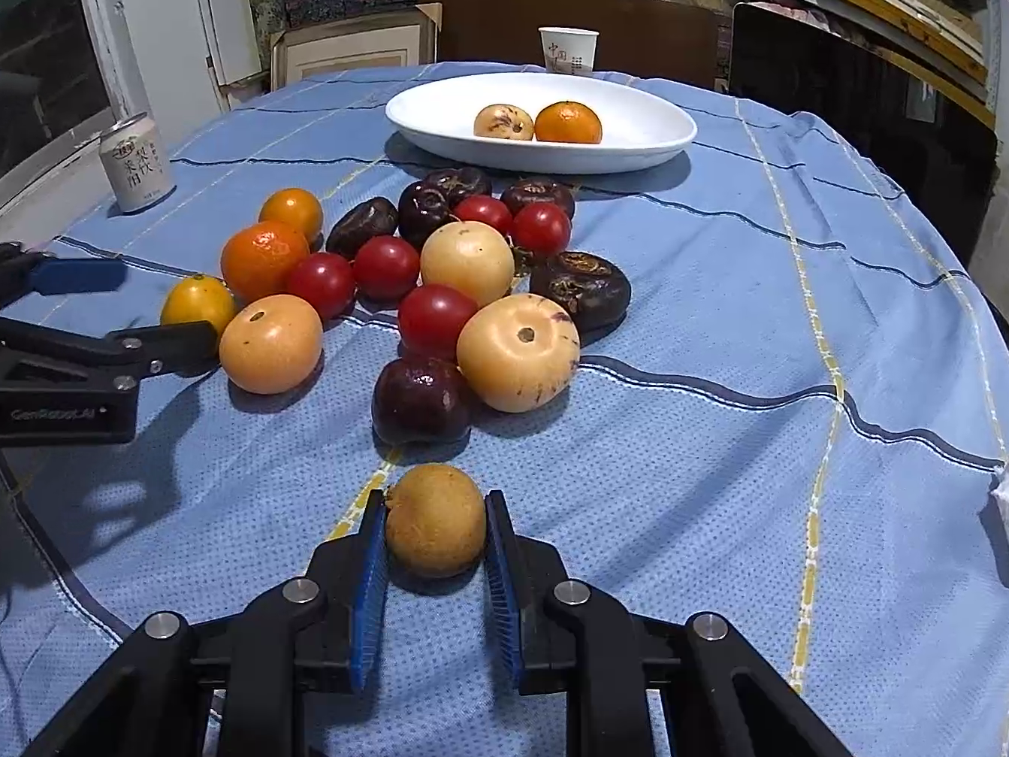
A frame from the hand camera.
The dark purple-brown fruit at (420, 395) stays put; if you carried the white plate at (645, 131) there, would you move it right or left across the image? Format: JSON
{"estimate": "left"}
In image coordinates, must the white plate at (645, 131) move up or down to reach the dark purple-brown fruit at (420, 395)? Format: JSON
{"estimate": "down"}
Is the dark purple-brown fruit at (420, 395) too wide for the jaws at an opening of 2 cm? Format: JSON
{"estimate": true}
Tell me the move, in the camera's own directions (left/right, up/down, forward/back), that brings the dark purple-brown fruit at (420, 395) to where the paper cup at (570, 49) is. I need it in centimeters. No need to be exact. Count left and up and forward as positive. Format: JSON
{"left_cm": -16, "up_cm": 39, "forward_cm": 27}
